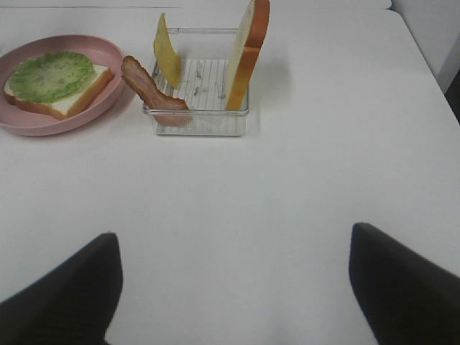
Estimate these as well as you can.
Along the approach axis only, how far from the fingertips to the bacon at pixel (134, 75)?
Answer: 13.4 inches
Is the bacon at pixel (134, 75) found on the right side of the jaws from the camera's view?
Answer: No
